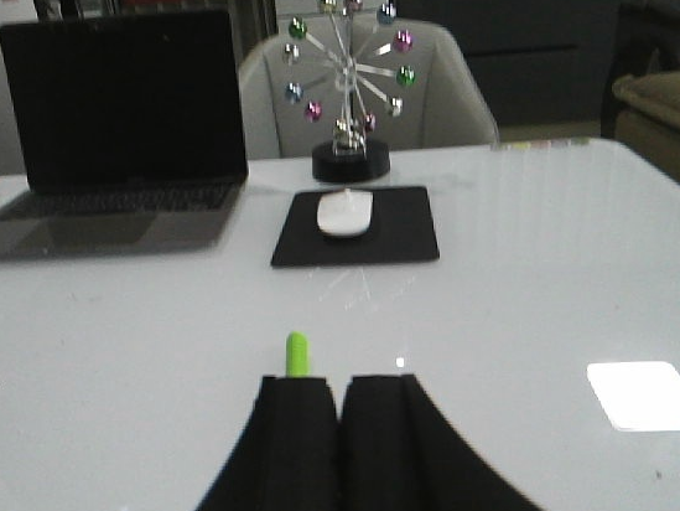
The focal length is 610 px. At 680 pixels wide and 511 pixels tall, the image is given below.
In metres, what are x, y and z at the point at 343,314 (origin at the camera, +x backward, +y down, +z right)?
(-0.499, 0.048, 0.003)

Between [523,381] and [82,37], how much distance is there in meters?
0.674

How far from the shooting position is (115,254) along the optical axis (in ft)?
2.083

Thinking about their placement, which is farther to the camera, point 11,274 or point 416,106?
point 416,106

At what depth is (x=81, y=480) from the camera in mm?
355

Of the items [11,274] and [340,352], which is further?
[11,274]

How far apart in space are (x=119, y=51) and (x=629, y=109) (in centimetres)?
130.9

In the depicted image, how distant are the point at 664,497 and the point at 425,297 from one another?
23.7cm

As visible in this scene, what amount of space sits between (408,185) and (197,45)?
0.317m

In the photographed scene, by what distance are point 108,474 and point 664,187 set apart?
0.637 metres

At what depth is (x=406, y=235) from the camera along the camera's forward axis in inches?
24.63

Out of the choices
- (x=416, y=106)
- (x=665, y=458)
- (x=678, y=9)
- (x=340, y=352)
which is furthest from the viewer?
(x=678, y=9)

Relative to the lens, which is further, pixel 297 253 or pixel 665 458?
pixel 297 253

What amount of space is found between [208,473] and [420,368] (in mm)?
159

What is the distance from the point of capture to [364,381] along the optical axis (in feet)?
0.374

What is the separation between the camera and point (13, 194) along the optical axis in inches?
33.21

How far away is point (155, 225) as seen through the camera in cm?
67.8

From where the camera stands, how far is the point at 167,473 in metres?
0.354

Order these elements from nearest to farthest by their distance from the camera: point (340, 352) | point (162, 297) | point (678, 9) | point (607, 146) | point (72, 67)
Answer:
point (340, 352)
point (162, 297)
point (72, 67)
point (607, 146)
point (678, 9)

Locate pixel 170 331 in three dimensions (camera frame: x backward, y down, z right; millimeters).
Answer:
(-493, 62, -138)

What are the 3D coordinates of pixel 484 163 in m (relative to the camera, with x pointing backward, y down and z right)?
(-0.821, -0.123, 0.194)

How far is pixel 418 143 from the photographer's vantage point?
1021 mm

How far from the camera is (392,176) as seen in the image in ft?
2.633
